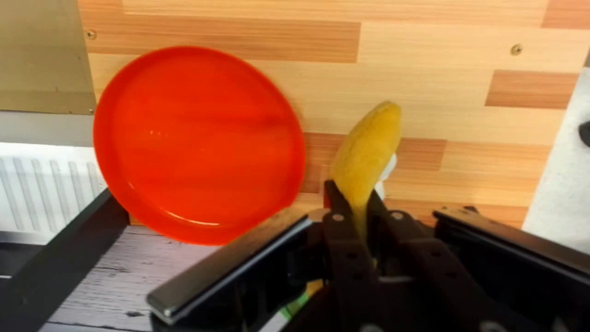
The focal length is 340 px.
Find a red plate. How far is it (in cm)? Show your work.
Pixel: (198, 138)
Edge pixels: (112, 194), (280, 91)
Apparent size = √((280 - 112)² + (194 - 91)²) = 197 px
True size ≈ 18.8 cm
Distance from the camera = focal length × true size / apparent size = 340 × 18.8 / 197 = 32.4 cm
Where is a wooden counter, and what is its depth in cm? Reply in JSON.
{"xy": [438, 101], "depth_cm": 30.6}
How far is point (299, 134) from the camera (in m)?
0.308
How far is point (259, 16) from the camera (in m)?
0.286
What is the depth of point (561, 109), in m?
0.303
